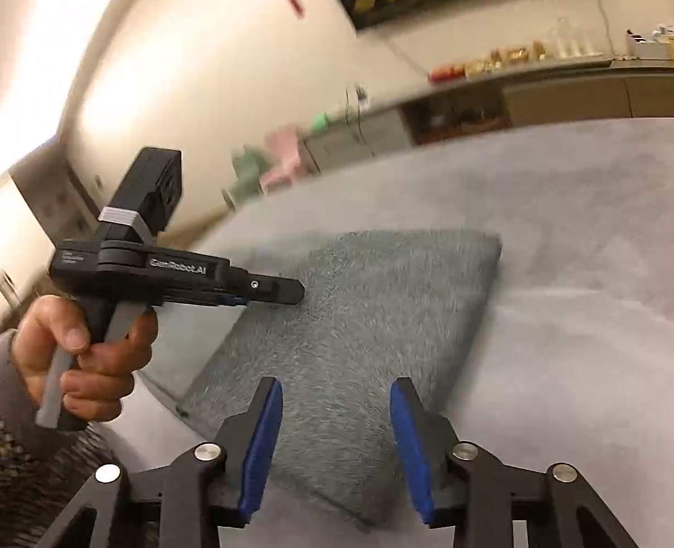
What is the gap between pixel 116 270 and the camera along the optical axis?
15.9 centimetres

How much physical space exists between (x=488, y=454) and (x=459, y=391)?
123mm

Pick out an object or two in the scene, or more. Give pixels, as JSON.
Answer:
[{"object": "garment", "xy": [369, 310]}]

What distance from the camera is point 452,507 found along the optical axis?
0.200 ft

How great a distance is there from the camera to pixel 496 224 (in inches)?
12.04

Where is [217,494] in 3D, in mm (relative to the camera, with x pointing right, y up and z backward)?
(-27, -50, -63)

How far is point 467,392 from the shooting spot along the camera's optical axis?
18.5 centimetres

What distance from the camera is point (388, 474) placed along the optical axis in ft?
0.470

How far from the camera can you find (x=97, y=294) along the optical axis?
0.174 meters

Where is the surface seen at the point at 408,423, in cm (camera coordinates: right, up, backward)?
(2.1, -4.4, -9.2)

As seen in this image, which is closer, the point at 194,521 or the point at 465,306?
the point at 194,521

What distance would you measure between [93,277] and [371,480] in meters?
0.185

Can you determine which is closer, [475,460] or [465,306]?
[475,460]

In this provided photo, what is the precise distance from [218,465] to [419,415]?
0.059 meters

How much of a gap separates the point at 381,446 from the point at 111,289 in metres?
0.176

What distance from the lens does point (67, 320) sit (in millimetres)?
150

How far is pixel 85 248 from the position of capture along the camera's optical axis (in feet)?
0.540

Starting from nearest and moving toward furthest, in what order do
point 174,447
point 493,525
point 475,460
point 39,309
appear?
1. point 493,525
2. point 475,460
3. point 39,309
4. point 174,447
